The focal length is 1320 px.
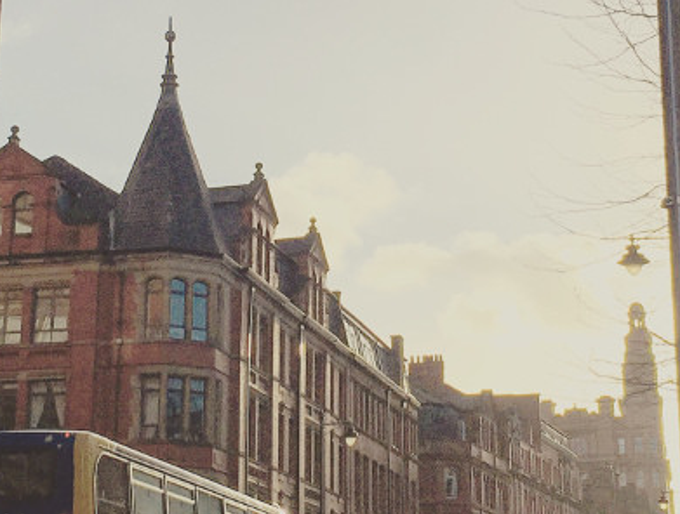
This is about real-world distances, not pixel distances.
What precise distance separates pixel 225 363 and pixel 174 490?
95.9 ft

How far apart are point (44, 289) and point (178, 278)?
4849 mm

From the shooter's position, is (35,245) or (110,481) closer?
(110,481)

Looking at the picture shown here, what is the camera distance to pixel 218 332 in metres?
46.0

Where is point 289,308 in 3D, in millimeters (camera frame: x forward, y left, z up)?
(53479, 2034, -2080)

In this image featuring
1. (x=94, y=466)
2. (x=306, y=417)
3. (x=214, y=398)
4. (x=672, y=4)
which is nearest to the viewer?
(x=672, y=4)

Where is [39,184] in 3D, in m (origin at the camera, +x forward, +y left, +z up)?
(47.03, 10.54, 2.51)

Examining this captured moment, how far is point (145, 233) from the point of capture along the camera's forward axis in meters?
46.3

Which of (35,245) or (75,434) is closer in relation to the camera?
(75,434)

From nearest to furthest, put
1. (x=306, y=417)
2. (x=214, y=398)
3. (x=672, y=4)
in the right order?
(x=672, y=4), (x=214, y=398), (x=306, y=417)

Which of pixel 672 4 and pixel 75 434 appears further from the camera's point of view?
pixel 75 434

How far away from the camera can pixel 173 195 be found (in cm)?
4695

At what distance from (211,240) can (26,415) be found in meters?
8.72

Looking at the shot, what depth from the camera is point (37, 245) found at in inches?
1843

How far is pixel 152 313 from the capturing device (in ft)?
149

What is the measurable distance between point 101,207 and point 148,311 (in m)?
5.07

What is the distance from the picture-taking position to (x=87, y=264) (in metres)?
45.9

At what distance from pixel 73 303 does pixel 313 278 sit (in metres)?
15.2

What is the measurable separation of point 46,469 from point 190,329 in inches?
1213

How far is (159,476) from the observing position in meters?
16.7

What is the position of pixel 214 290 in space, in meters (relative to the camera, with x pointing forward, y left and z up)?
(46.34, 4.36, -1.19)

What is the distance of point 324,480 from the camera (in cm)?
5722

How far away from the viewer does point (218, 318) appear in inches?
1821
